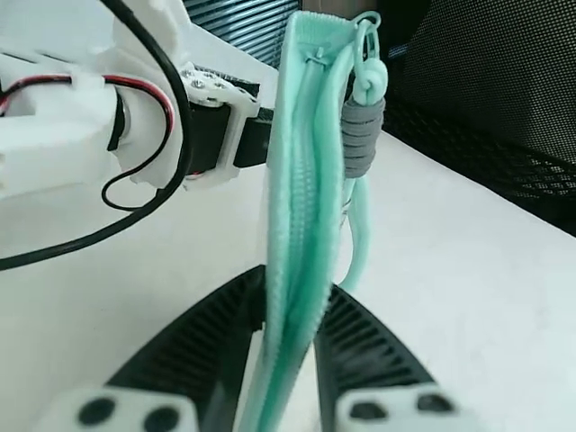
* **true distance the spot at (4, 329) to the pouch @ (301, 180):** 23.5 cm
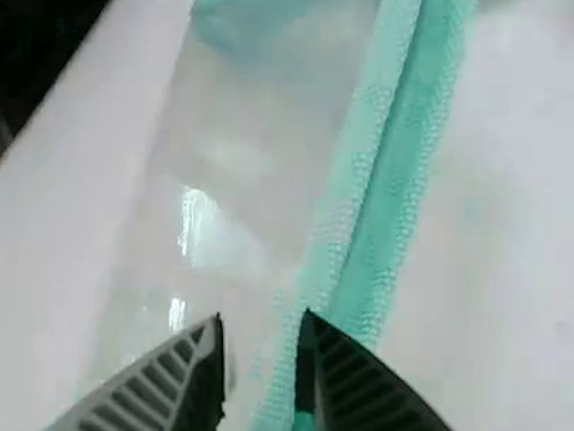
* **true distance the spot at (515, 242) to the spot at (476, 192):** 2.0 cm
